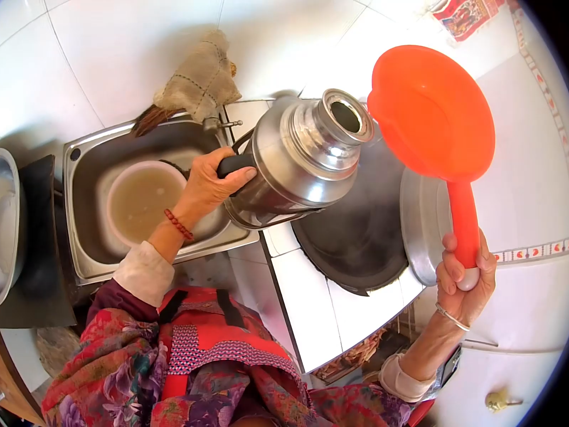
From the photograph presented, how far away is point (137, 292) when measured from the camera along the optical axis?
0.739 feet

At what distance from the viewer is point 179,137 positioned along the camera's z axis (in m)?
0.598

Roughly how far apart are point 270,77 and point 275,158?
1.464 feet

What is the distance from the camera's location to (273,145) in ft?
0.758

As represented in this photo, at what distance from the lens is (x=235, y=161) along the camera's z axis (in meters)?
0.258

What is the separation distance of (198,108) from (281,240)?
0.375 metres

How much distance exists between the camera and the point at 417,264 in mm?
707

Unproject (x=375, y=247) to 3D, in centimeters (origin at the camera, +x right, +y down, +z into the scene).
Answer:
(27.2, 9.8, 60.1)

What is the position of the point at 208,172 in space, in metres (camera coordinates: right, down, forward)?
(-0.091, -0.050, 0.249)

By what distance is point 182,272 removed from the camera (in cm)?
106.0

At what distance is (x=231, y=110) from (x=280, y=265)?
44.8 cm

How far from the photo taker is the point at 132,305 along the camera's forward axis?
0.213 m

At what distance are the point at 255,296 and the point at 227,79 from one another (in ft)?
2.467

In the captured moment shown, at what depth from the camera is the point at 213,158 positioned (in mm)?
251

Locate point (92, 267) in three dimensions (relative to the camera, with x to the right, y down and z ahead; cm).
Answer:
(-44.6, 13.2, 35.6)

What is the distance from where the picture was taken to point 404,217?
0.705 meters
